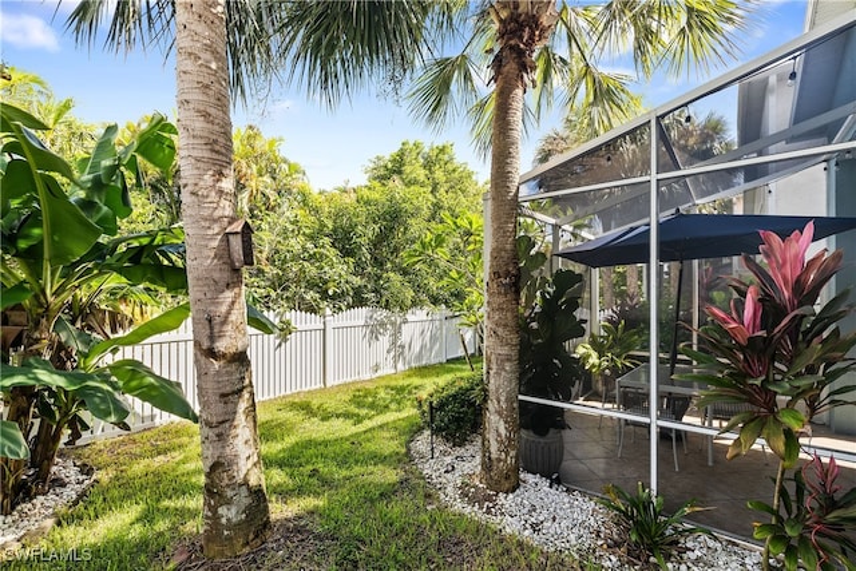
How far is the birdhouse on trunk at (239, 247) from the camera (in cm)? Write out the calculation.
Edge pixels: (238, 219), (249, 267)
True size ≈ 32.6 cm
Apparent size = √((249 − 238)² + (267 − 219)²) = 49 px
Focal length ≈ 400 px
Depth = focal length × true size / apparent size = 400 × 32.6 / 49 = 266.1 cm
